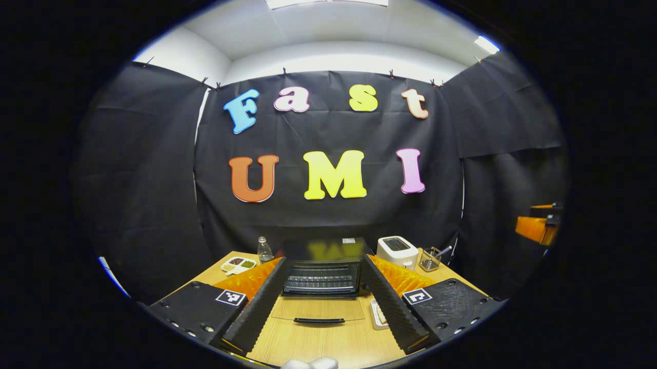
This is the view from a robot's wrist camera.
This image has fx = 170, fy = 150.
- more distant of the spot at (443, 192) / the spot at (187, 180): the spot at (443, 192)
- the spot at (339, 296) camera depth: 41.5 cm
- the spot at (196, 200) camera depth: 74.2 cm
- the spot at (382, 281) camera depth: 9.0 cm
- the spot at (419, 190) camera distance: 82.3 cm
- sensor-to-spot at (397, 152) distance: 84.7 cm
- distance from the spot at (339, 296) to the spot at (443, 192): 85.6 cm
